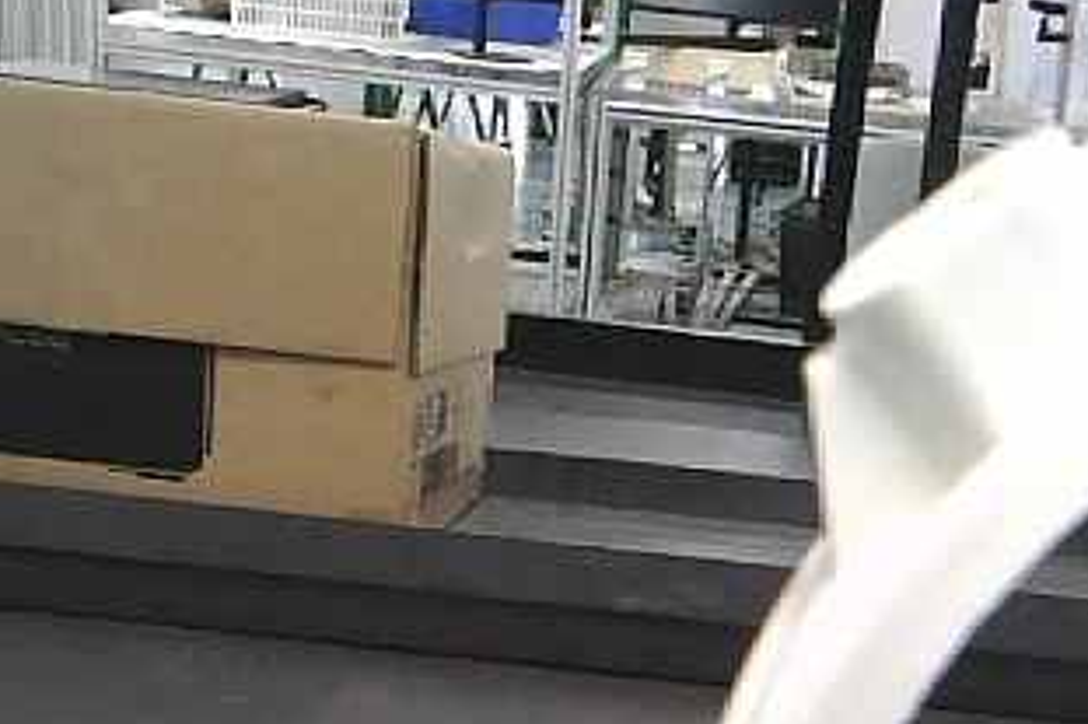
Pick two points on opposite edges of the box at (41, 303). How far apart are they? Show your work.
Physical size ≈ 21.4 cm
Edge pixels: (23, 477), (65, 88)
Size in the image = √((65 - 23)² + (477 - 88)²) = 391 px
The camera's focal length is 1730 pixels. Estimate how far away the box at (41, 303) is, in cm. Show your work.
Depth = focal length · physical size / size in the image = 1730 · 21.4 / 391 = 94.7 cm
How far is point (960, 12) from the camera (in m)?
2.058
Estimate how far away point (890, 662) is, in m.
0.089
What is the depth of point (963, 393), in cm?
9.8
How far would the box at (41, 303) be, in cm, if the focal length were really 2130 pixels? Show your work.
Depth = focal length · physical size / size in the image = 2130 · 21.4 / 391 = 116.6 cm
